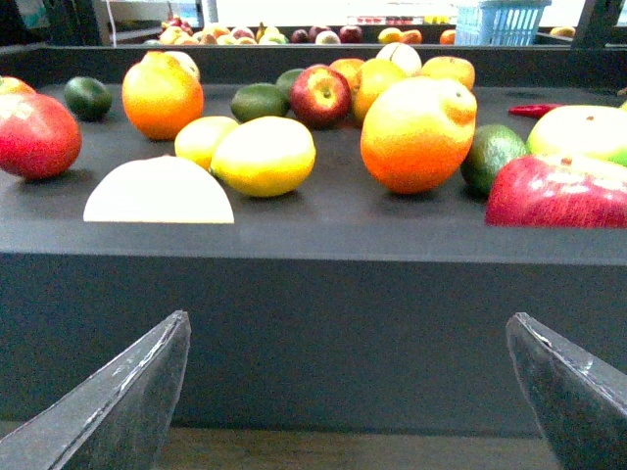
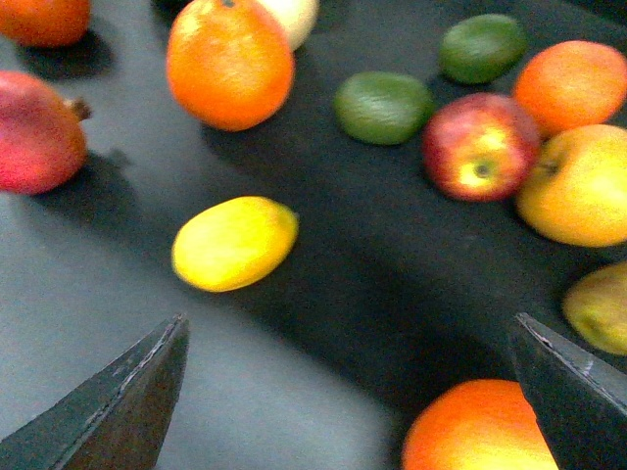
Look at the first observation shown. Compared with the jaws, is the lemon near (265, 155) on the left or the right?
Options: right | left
left
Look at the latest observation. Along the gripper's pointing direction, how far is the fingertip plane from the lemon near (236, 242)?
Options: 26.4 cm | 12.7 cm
12.7 cm
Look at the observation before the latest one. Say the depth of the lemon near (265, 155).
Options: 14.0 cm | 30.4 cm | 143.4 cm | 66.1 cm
30.4 cm
